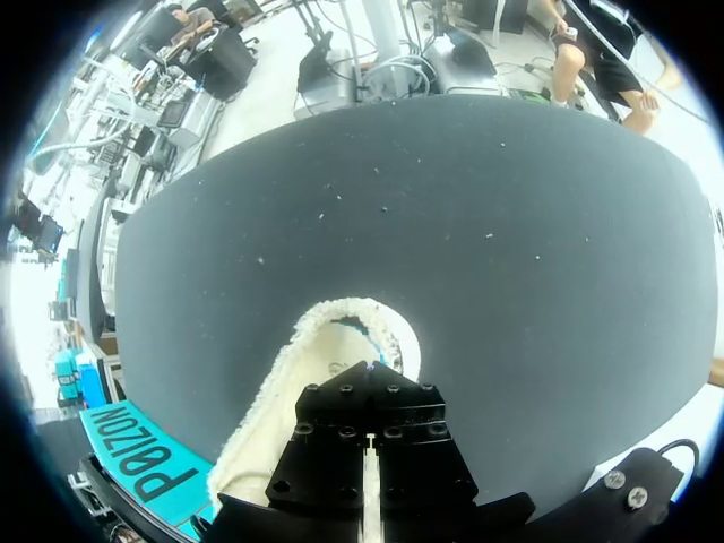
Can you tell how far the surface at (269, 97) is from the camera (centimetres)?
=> ~116.6 cm
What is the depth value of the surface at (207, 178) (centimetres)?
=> ~21.1 cm
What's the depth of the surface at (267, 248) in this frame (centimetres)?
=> ~18.0 cm
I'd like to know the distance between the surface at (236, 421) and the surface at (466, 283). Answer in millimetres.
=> ~240 mm
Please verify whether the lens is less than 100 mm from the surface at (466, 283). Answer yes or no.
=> no
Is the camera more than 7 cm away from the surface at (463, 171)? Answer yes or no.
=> yes
